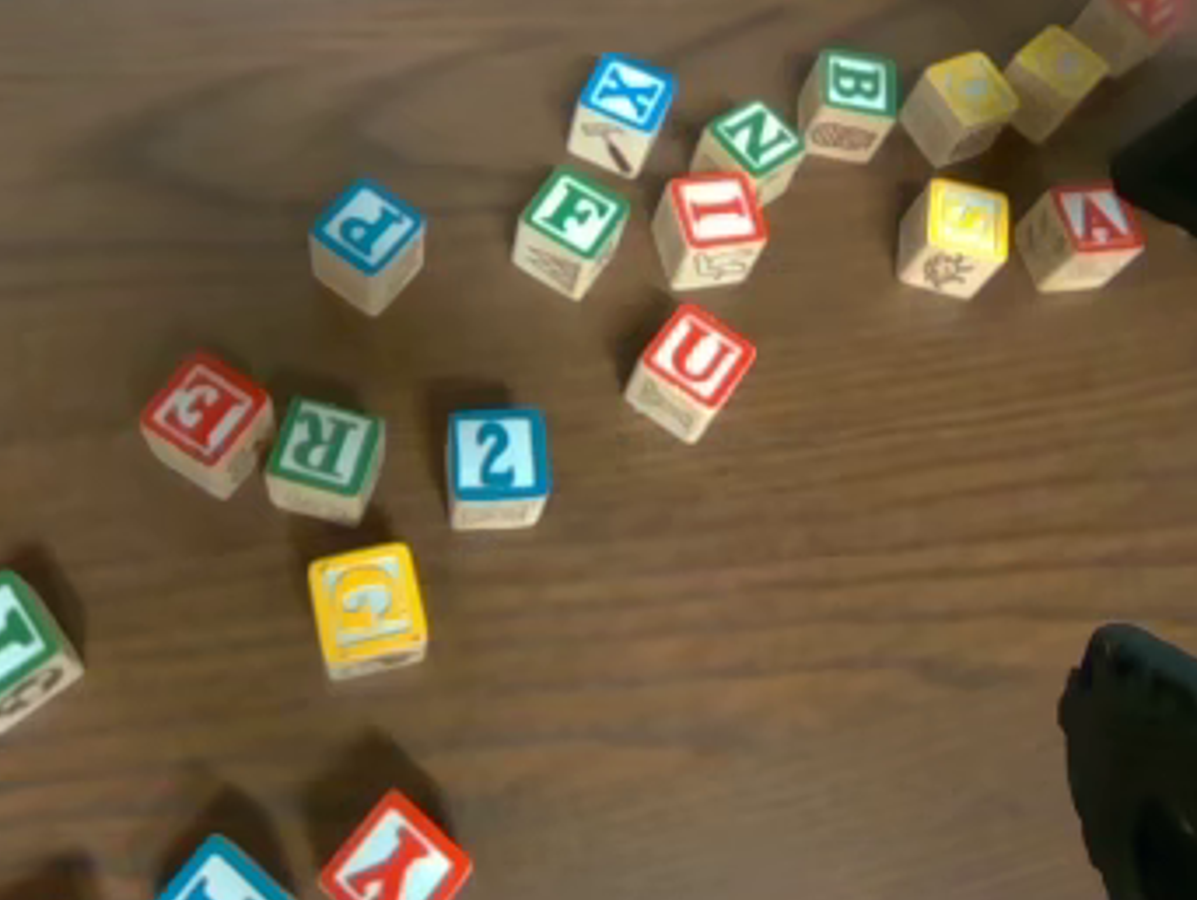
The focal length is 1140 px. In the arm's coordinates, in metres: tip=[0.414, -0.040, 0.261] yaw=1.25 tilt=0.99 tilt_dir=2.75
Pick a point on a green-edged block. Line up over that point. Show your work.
Green-edged block: pixel (330, 435)
Going straight down, the gripper lands at: (405, 870)
Offset right in the picture ~ -0.030 m
Offset up in the picture ~ 0.121 m
Picture right, in the arm's axes = (cos(yaw), sin(yaw)) = (cos(1.25), sin(1.25)) = (0.315, 0.949)
Picture up, in the arm's axes = (-sin(yaw), cos(yaw)) = (-0.949, 0.315)
Move = offset right * picture right + offset up * picture up = -0.030 * (0.315, 0.949) + 0.121 * (-0.949, 0.315) = (-0.124, 0.010) m
Target = tip + move = (0.414, -0.040) + (-0.124, 0.010) = (0.290, -0.030) m
Length of the move = sqrt((-0.124)**2 + 0.010**2) = 0.124 m
Lined up already (within 0.02 m)? 0.124 >= 0.02, so no
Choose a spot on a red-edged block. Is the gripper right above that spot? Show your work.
Red-edged block: pixel (204, 425)
Going straight down, the gripper lands at: (405, 870)
Offset right in the picture ~ -0.068 m
Offset up in the picture ~ 0.122 m
Picture right, in the arm's axes = (cos(yaw), sin(yaw)) = (cos(1.25), sin(1.25)) = (0.315, 0.949)
Picture up, in the arm's axes = (-sin(yaw), cos(yaw)) = (-0.949, 0.315)
Move = offset right * picture right + offset up * picture up = -0.068 * (0.315, 0.949) + 0.122 * (-0.949, 0.315) = (-0.137, -0.026) m
Target = tip + move = (0.414, -0.040) + (-0.137, -0.026) = (0.277, -0.066) m
Length of the move = sqrt((-0.137)**2 + (-0.026)**2) = 0.139 m
Lined up (within 0.02 m)? 0.139 >= 0.02, so no
